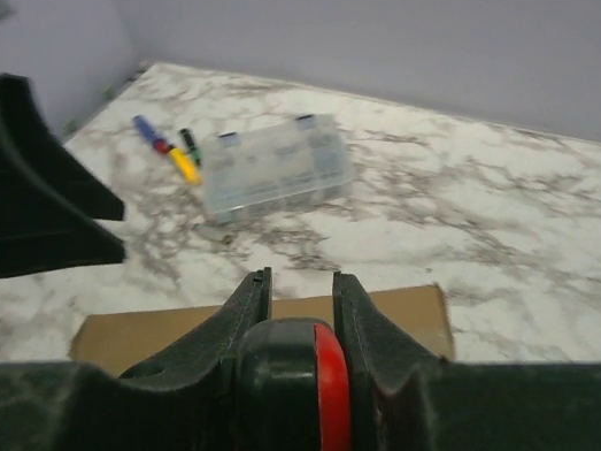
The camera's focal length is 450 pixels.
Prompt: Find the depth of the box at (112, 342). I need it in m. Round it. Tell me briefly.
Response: Maybe 0.31 m.

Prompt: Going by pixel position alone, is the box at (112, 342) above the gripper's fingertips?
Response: No.

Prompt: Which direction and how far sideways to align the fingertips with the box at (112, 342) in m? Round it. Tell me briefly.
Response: About 0.14 m left, I think.

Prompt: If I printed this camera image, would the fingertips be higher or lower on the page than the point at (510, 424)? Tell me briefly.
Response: The fingertips are higher in the camera image.

